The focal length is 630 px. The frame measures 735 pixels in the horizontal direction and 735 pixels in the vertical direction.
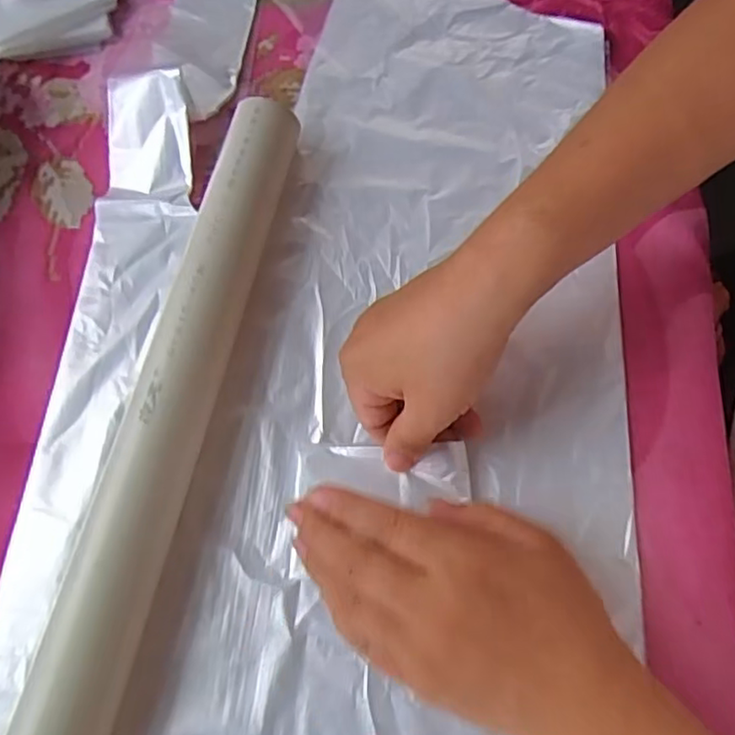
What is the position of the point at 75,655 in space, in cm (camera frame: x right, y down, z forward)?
(-11.9, 11.7, 28.2)

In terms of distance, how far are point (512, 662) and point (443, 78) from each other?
0.33 metres

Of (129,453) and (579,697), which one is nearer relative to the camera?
(579,697)

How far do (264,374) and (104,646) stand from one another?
0.463 ft

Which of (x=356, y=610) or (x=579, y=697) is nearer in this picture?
(x=579, y=697)

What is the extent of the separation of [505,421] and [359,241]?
0.13 m

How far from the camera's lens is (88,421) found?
35.2 cm

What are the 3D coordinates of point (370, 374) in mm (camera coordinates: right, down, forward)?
(2, 3, 289)

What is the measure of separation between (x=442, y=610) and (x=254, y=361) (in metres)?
0.17

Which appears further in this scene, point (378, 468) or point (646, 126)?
point (378, 468)

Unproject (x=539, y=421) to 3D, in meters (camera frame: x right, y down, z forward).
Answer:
(0.091, 0.028, 0.332)

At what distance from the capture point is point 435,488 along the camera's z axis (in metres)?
0.32

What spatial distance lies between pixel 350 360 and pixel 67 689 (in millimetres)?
175

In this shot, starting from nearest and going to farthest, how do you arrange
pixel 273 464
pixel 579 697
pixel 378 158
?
pixel 579 697
pixel 273 464
pixel 378 158

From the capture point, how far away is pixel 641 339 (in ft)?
1.12

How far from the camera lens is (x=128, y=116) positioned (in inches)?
15.06

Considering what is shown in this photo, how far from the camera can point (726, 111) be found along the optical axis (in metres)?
0.26

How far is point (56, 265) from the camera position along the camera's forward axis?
379 mm

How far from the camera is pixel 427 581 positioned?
254mm

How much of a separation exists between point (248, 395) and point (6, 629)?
0.503 feet

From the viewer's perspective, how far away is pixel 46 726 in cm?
27.6

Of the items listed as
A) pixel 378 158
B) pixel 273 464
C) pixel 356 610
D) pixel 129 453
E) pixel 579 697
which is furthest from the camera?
pixel 378 158
